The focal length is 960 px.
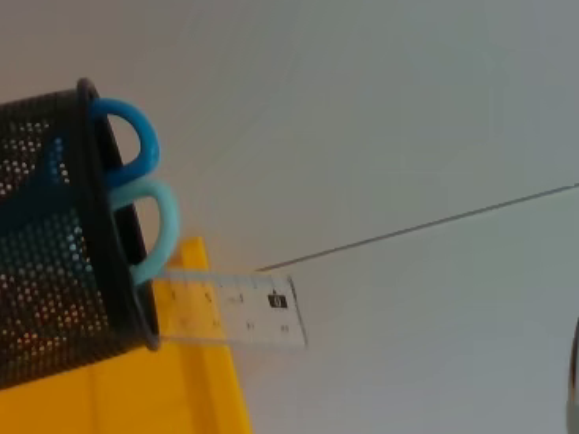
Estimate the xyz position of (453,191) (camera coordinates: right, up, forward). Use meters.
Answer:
(0.089, 0.014, 0.516)

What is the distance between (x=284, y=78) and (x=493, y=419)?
1.117ft

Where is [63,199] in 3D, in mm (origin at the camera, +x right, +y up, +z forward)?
(-57, 5, 252)

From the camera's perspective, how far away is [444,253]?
54.7 cm

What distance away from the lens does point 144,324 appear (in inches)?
10.44

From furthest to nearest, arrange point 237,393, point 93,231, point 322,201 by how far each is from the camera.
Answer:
point 322,201 → point 237,393 → point 93,231

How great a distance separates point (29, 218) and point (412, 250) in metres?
0.317

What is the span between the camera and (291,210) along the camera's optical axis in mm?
496

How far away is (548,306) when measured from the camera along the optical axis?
1.980 feet

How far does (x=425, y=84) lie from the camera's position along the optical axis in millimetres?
463

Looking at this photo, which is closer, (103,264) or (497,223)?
(103,264)

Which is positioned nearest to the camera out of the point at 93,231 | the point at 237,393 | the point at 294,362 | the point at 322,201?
the point at 93,231

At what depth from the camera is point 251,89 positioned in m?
0.441

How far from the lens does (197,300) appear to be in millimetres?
268

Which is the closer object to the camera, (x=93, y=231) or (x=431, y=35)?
(x=93, y=231)

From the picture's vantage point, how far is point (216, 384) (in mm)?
422

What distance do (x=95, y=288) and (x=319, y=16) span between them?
0.209 metres

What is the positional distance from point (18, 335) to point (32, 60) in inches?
7.04

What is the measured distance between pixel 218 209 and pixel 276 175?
0.110 feet

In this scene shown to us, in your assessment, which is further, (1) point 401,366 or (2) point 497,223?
(1) point 401,366

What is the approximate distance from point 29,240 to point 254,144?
0.220 m

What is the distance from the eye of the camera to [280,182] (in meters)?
0.482

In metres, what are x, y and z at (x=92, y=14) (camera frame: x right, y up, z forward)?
(-0.081, 0.083, 0.400)
